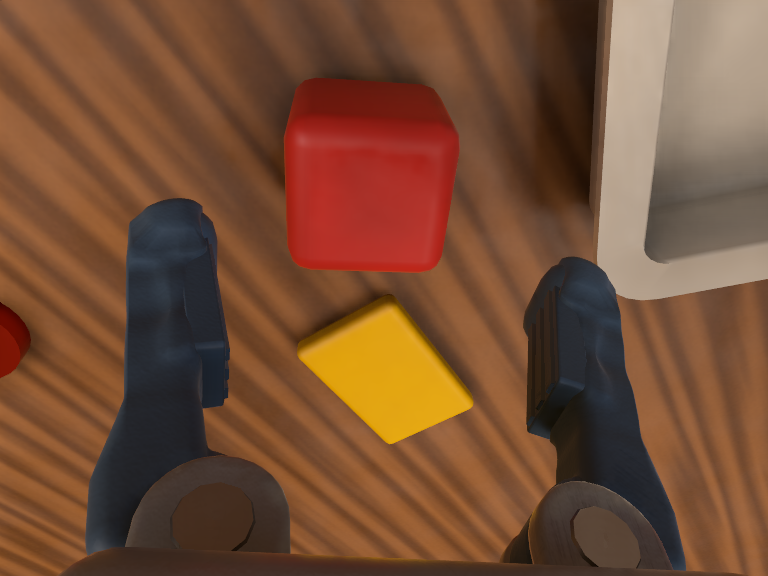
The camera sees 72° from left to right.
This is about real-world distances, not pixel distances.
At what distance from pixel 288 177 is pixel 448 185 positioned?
0.047 m

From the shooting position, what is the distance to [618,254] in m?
0.183

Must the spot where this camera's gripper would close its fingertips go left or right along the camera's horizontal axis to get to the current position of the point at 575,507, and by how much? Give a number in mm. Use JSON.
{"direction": "right", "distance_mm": 27}

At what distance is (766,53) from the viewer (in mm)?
186

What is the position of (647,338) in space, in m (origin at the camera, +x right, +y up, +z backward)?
(0.135, -0.026, -0.270)

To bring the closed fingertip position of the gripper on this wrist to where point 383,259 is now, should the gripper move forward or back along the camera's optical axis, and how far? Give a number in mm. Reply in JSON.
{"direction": "forward", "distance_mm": 47}

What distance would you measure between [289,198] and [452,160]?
0.163 feet

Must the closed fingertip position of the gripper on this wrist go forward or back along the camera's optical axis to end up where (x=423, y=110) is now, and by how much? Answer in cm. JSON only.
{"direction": "forward", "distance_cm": 3.5}

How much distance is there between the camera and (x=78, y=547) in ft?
1.149

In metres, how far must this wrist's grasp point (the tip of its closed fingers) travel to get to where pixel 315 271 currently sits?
0.114

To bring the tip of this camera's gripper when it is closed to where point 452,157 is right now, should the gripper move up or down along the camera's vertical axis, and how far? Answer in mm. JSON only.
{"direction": "up", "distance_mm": 33}

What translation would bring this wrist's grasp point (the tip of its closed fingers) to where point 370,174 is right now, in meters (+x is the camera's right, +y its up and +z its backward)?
(-0.003, 0.028, -0.029)

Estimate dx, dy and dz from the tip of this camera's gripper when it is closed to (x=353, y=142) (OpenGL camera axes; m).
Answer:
(-0.008, 0.036, -0.024)

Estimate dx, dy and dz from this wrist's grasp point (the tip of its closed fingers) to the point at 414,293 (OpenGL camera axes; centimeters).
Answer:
(1.5, -0.8, -12.1)

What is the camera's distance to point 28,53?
175 millimetres

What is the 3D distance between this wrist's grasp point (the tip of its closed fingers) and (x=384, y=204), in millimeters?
41

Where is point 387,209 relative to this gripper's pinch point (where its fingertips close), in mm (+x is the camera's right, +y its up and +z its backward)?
(2, 19, -36)

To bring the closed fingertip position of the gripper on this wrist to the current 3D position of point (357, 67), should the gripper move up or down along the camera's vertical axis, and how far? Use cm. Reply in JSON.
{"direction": "up", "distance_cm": 7.2}

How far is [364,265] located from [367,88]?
5.8cm

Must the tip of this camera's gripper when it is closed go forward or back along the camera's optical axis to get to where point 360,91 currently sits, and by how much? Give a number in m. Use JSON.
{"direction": "forward", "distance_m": 0.046}
